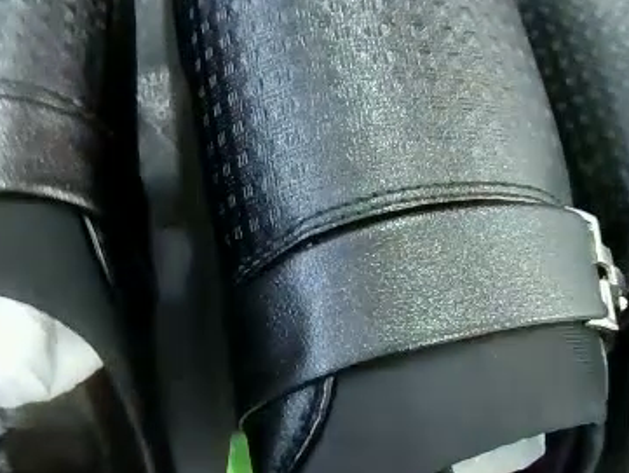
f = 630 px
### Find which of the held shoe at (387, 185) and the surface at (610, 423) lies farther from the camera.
surface at (610, 423)

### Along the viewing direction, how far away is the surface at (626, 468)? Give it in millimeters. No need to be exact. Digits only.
156

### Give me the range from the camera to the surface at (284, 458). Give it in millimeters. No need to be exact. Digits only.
98

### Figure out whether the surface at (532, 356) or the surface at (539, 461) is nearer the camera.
surface at (532, 356)

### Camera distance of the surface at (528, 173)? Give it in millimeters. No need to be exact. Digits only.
109

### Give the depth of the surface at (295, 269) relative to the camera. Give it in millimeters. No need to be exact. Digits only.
104

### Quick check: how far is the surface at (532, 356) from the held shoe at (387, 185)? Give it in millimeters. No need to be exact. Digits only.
36

